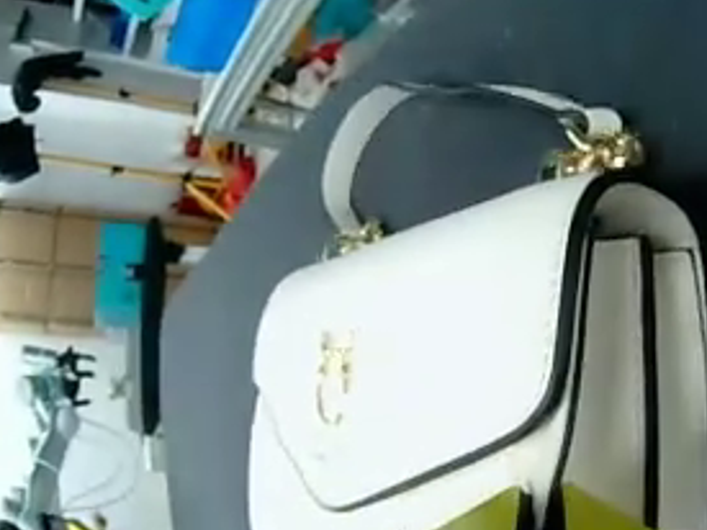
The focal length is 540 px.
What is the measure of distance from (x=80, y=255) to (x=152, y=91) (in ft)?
3.828

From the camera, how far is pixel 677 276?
0.112m

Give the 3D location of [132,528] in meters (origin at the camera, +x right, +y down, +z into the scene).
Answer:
(-1.593, 1.627, 3.098)

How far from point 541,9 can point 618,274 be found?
13.3 centimetres

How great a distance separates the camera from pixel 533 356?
0.103m

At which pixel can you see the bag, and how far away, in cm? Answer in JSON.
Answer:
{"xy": [461, 364], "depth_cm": 12.2}

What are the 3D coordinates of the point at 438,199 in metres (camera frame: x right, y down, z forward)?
(0.037, -0.029, 0.236)

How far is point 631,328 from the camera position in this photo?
109 millimetres

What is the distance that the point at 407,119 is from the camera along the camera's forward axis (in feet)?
0.890

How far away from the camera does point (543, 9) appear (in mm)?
191

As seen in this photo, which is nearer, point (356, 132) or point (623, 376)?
point (623, 376)

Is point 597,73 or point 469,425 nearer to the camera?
point 469,425

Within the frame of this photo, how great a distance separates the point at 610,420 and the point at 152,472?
11.390ft

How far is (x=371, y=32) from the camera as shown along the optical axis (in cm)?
210.8

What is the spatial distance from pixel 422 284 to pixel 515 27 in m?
0.130

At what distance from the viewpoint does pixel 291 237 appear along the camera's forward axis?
1.315ft

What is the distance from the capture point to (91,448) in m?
3.118

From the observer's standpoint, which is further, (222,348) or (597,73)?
(222,348)
